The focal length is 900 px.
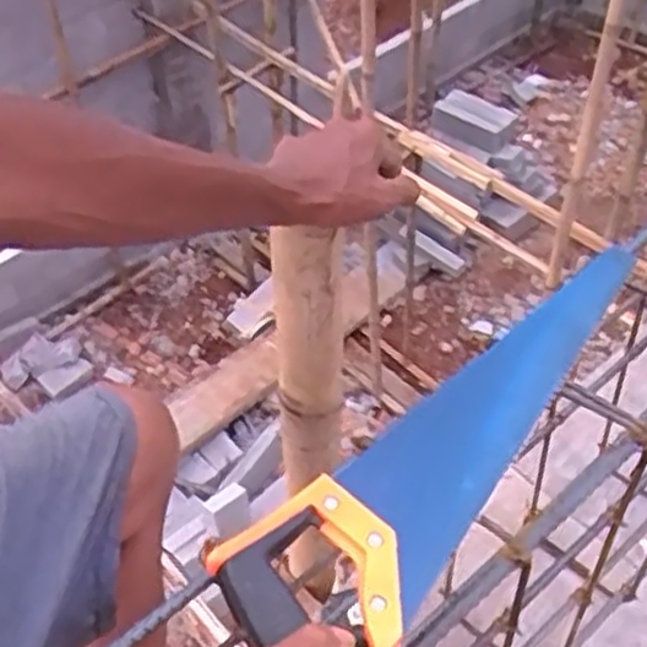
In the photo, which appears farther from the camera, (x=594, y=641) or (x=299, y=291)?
(x=594, y=641)

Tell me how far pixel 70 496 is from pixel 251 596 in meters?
0.158

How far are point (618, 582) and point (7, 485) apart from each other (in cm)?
80.7

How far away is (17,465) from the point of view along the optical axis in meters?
0.602

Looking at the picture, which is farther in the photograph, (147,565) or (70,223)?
(147,565)

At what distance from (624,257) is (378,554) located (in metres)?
0.353

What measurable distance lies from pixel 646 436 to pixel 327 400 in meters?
0.304

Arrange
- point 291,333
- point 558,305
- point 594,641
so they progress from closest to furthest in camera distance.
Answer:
point 558,305 → point 291,333 → point 594,641

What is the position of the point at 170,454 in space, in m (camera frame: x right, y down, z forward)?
(-0.126, 0.108, 0.737)

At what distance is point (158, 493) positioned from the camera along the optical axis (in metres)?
0.742

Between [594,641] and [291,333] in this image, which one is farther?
[594,641]

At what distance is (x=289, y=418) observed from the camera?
2.918 ft

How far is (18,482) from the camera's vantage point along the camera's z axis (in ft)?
1.940

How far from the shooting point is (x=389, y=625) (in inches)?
20.52

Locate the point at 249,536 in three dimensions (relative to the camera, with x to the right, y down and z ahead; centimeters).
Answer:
(-4.7, 13.4, 56.4)

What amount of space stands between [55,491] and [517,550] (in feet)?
1.025

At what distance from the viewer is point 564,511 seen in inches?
23.97

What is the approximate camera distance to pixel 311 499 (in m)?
0.581

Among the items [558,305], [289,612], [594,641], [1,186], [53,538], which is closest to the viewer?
[1,186]

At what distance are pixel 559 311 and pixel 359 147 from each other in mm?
205

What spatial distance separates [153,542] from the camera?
76.3 cm

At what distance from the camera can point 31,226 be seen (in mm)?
450

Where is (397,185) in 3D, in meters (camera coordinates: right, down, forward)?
(0.054, -0.100, 0.655)
